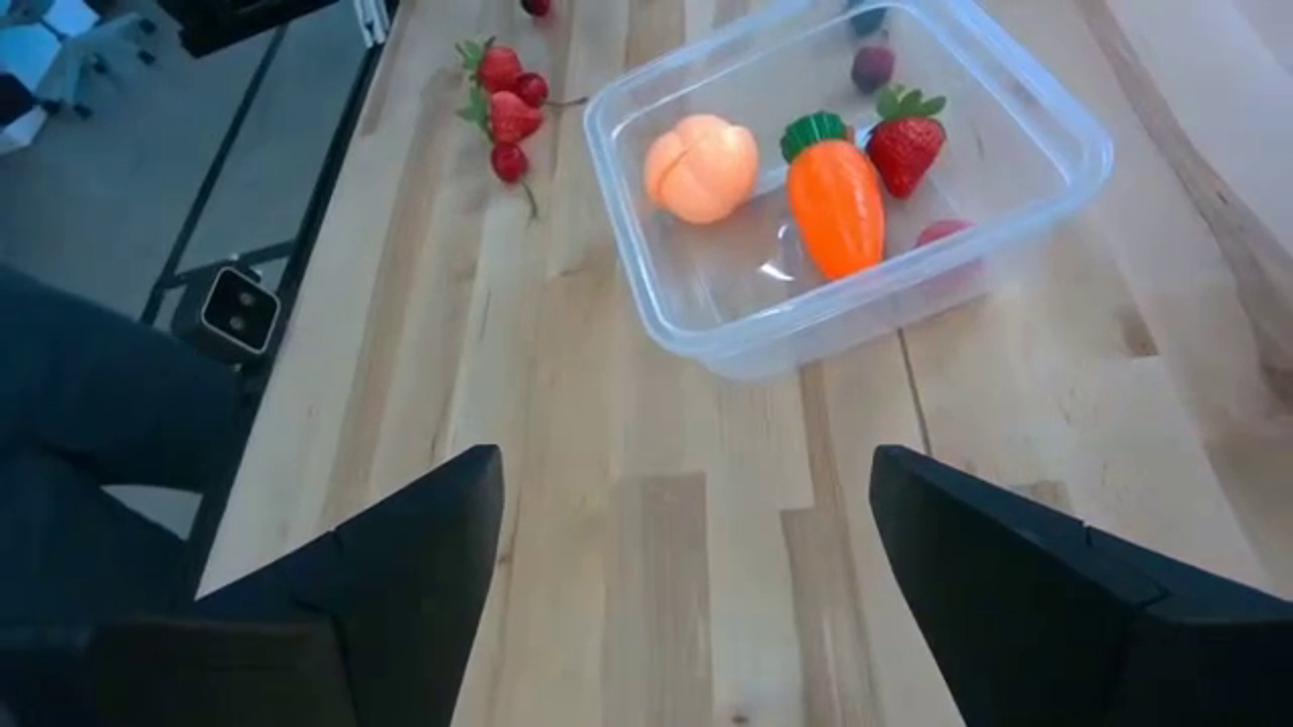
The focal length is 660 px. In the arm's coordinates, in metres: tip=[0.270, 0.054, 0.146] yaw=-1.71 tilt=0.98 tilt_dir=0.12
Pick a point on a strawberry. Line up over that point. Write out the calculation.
Strawberry: pixel (910, 138)
Where the gripper would land: (828, 637)
Error right in the image ≈ 0.068 m
Error up in the image ≈ 0.197 m
Image right, in the arm's axes = (cos(yaw), sin(yaw)) = (cos(-1.71), sin(-1.71)) = (-0.139, -0.990)
Image up, in the arm's axes = (-sin(yaw), cos(yaw)) = (0.990, -0.139)
Move = error right × image right + error up × image up = 0.068 × (-0.139, -0.990) + 0.197 × (0.990, -0.139) = (0.186, -0.095) m
New position = tip + move = (0.270, 0.054) + (0.186, -0.095) = (0.456, -0.041) m
Length of the move = √(0.186² + (-0.095)²) = 0.209 m
Lined up before moving (within 0.02 m)? 0.209 ≥ 0.02, so no
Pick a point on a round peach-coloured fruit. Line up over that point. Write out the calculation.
Round peach-coloured fruit: pixel (702, 158)
Where the gripper would land: (828, 637)
Error right in the image ≈ -0.022 m
Error up in the image ≈ 0.201 m
Image right, in the arm's axes = (cos(yaw), sin(yaw)) = (cos(-1.71), sin(-1.71)) = (-0.139, -0.990)
Image up, in the arm's axes = (-sin(yaw), cos(yaw)) = (0.990, -0.139)
Move = error right × image right + error up × image up = -0.022 × (-0.139, -0.990) + 0.201 × (0.990, -0.139) = (0.202, -0.006) m
New position = tip + move = (0.270, 0.054) + (0.202, -0.006) = (0.472, 0.048) m
Length of the move = √(0.202² + (-0.006)²) = 0.202 m
Lined up before moving (within 0.02 m)? 0.202 ≥ 0.02, so no
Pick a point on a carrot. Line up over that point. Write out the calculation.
Carrot: pixel (833, 182)
Where the gripper would land: (828, 637)
Error right in the image ≈ 0.032 m
Error up in the image ≈ 0.174 m
Image right, in the arm's axes = (cos(yaw), sin(yaw)) = (cos(-1.71), sin(-1.71)) = (-0.139, -0.990)
Image up, in the arm's axes = (-sin(yaw), cos(yaw)) = (0.990, -0.139)
Move = error right × image right + error up × image up = 0.032 × (-0.139, -0.990) + 0.174 × (0.990, -0.139) = (0.168, -0.056) m
New position = tip + move = (0.270, 0.054) + (0.168, -0.056) = (0.438, -0.002) m
Length of the move = √(0.168² + (-0.056)²) = 0.177 m
Lined up before moving (within 0.02 m)? 0.177 ≥ 0.02, so no
